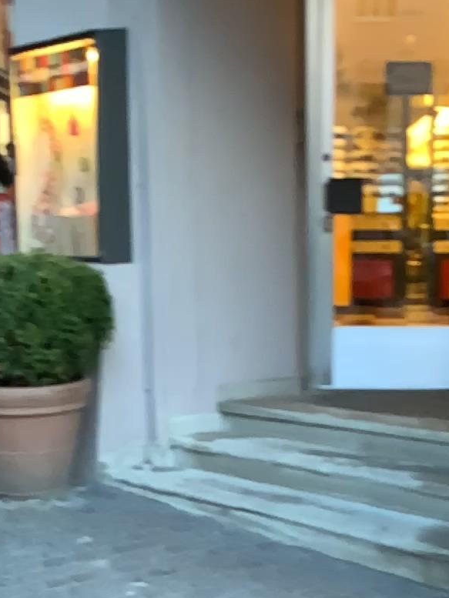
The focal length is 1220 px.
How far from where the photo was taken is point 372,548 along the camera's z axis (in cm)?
416

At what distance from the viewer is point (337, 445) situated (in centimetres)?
473

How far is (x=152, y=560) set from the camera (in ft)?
13.6

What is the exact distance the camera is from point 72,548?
4.29m

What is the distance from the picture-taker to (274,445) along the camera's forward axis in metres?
4.92
